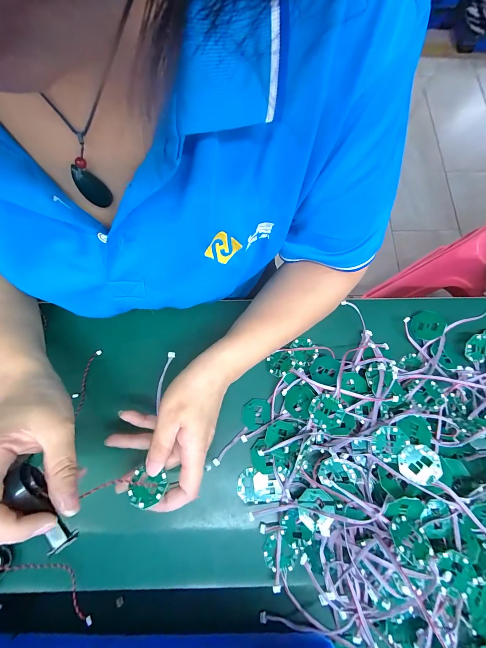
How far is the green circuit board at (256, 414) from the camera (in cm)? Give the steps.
Endpoints: (253, 398), (253, 431)
True size ≈ 3.7 cm
Apparent size = 431 − 398 = 33 px
Focal length ≈ 280 px
Distance from the camera = focal length × true size ÷ apparent size = 280 × 3.7 ÷ 33 = 31.4 cm
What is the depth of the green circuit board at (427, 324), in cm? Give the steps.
Endpoints: (407, 325), (446, 325)
True size ≈ 4.7 cm
Apparent size = 446 − 407 = 39 px
Distance from the camera = focal length × true size ÷ apparent size = 280 × 4.7 ÷ 39 = 33.7 cm
